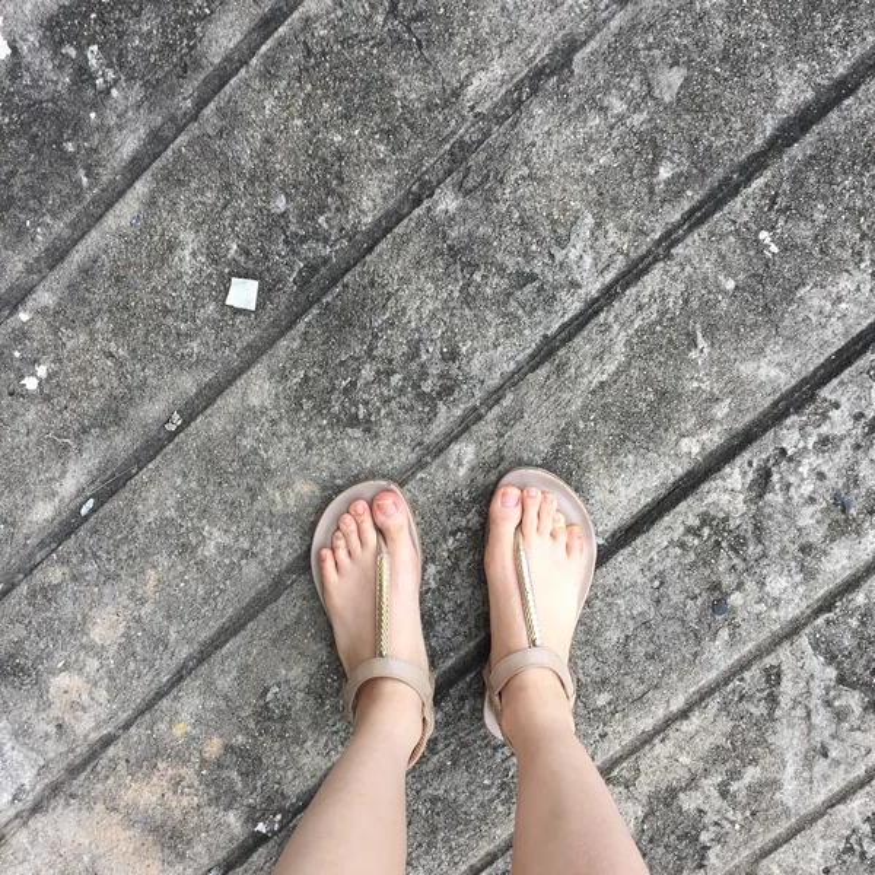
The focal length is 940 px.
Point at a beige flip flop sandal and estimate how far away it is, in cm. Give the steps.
Pixel: (381, 608)
Edges: (349, 489), (413, 763)
Apparent span = √((413 − 349)² + (763 − 489)²) = 281 px
Physical span ≈ 23.8 cm
Distance from the camera = focal length × physical span ÷ apparent span = 940 × 23.8 ÷ 281 = 79.6 cm
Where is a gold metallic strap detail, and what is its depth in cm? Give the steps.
Pixel: (527, 591)
Edges: (516, 528), (535, 646)
Apparent span = √((535 − 516)² + (646 − 528)²) = 120 px
Physical span ≈ 10.2 cm
Distance from the camera = focal length × physical span ÷ apparent span = 940 × 10.2 ÷ 120 = 79.9 cm
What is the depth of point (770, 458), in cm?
79.6
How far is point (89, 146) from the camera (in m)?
0.794
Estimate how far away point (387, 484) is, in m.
0.806
